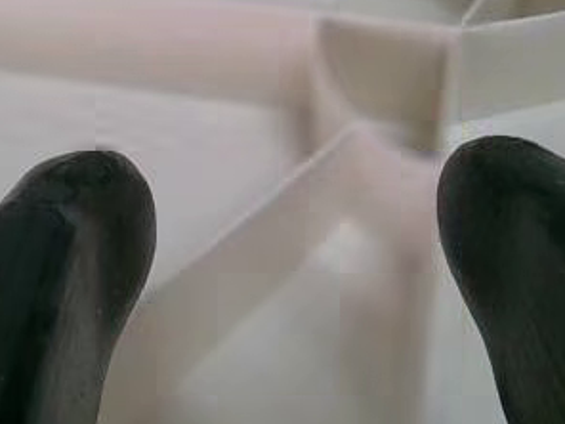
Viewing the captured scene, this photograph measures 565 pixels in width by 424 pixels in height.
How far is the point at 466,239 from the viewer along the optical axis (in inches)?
3.83

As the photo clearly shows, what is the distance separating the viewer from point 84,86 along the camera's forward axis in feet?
0.680

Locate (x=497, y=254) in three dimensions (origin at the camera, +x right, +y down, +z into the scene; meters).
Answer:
(0.023, 0.005, 0.089)

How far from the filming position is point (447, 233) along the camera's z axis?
0.342 ft

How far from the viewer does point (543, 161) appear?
0.089 metres

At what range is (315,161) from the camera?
0.568 feet

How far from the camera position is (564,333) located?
0.243 ft

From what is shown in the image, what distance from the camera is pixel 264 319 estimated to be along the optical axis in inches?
6.27

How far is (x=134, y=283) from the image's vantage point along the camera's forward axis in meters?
0.096

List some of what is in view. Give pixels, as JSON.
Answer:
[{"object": "ribbed underside", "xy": [237, 63]}]
